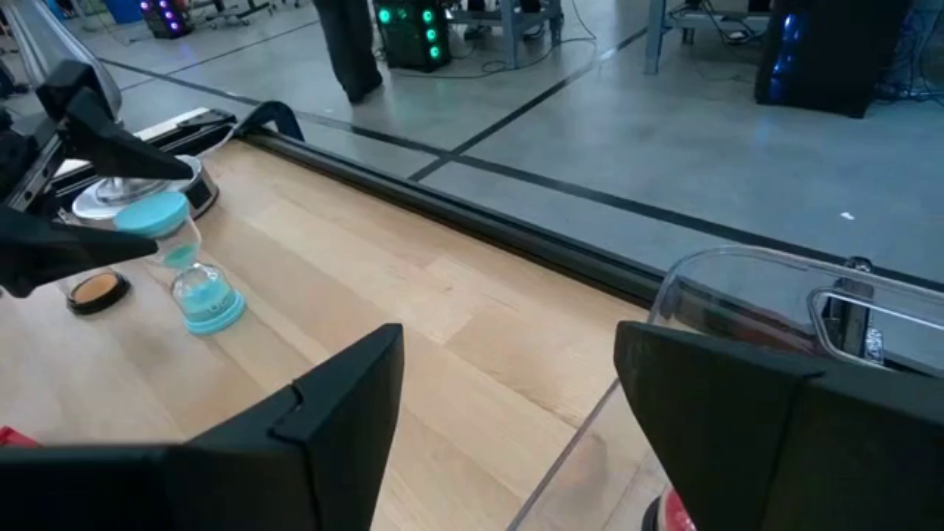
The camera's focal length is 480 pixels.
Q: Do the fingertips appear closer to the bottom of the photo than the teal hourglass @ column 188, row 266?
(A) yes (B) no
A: (A) yes
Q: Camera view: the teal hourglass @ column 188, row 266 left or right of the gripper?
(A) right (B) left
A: (B) left
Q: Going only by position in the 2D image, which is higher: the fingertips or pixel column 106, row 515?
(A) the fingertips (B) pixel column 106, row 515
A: (A) the fingertips
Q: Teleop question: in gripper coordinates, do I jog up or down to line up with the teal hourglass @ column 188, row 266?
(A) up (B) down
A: (B) down
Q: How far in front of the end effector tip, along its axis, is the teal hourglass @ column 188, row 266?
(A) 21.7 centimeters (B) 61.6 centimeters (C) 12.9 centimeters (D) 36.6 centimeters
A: (A) 21.7 centimeters
